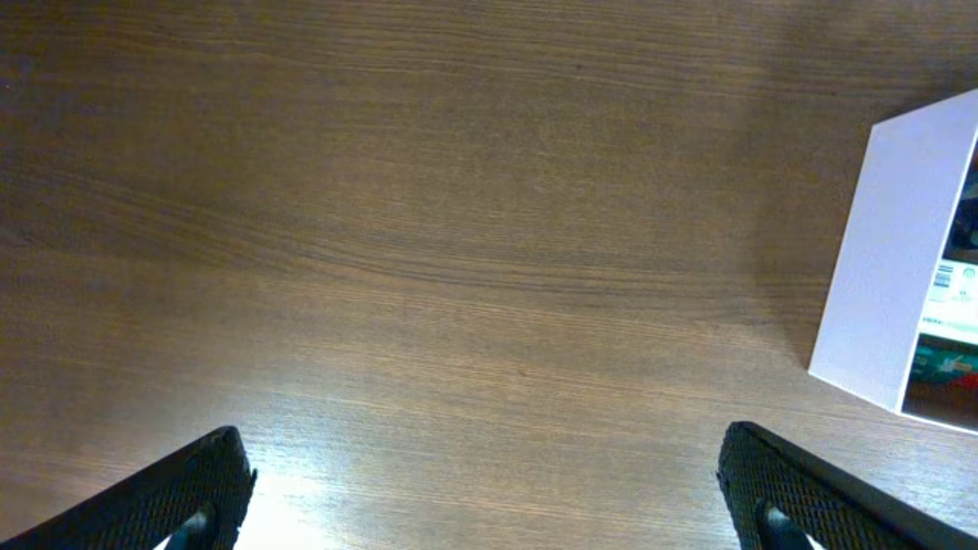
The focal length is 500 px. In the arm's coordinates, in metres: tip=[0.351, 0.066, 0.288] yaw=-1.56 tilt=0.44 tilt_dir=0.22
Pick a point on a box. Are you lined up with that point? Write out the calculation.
Box: at (894, 352)
Where the gripper would land: (528, 308)
Error right in the image ≈ 0.221 m
Error up in the image ≈ -0.014 m
Image right, in the arm's axes = (cos(yaw), sin(yaw)) = (cos(-1.56), sin(-1.56)) = (0.011, -1.000)
Image up, in the arm's axes = (-sin(yaw), cos(yaw)) = (1.000, 0.011)
Move = error right · image right + error up · image up = 0.221 · (0.011, -1.000) + (-0.014) · (1.000, 0.011) = (-0.012, -0.221) m
New position = tip + move = (0.351, 0.066) + (-0.012, -0.221) = (0.339, -0.155) m
Length of the move = √((-0.012)² + (-0.221)²) = 0.221 m
Lined up (within 0.02 m)? 0.221 ≥ 0.02, so no
